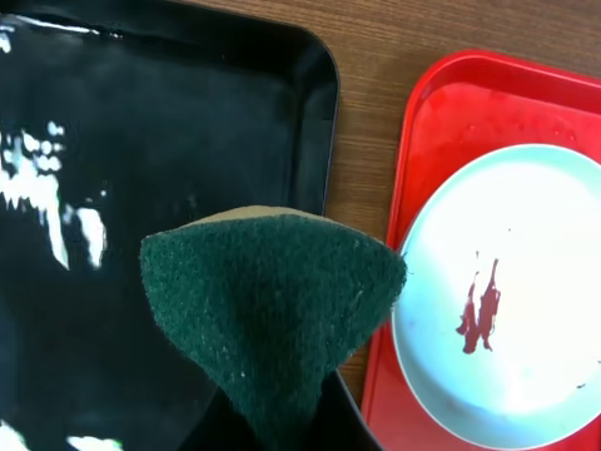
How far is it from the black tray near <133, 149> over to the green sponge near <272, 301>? 165 mm
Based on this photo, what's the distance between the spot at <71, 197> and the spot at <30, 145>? 31 mm
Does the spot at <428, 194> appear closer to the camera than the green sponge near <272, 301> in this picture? no
